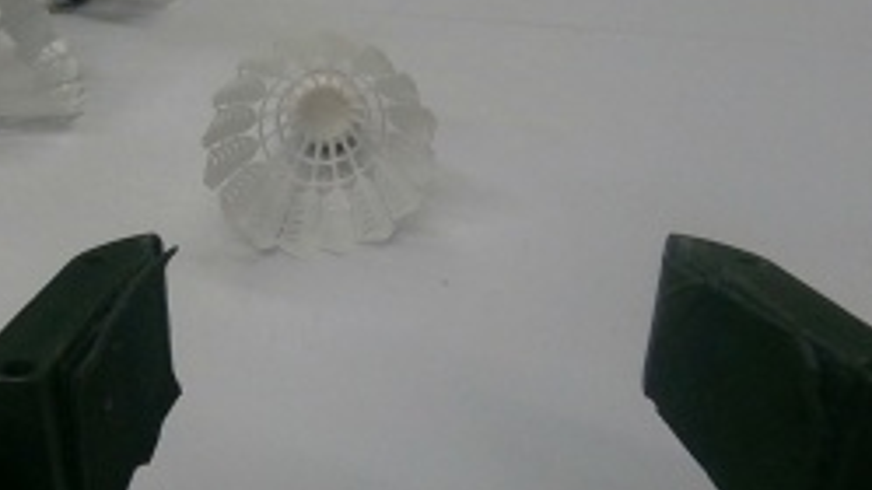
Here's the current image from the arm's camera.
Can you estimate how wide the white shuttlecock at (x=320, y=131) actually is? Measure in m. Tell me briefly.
The width across the white shuttlecock at (x=320, y=131) works out to 0.063 meters.
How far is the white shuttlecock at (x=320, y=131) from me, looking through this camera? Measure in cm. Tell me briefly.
Looking through the camera, the white shuttlecock at (x=320, y=131) is about 22.4 centimeters away.
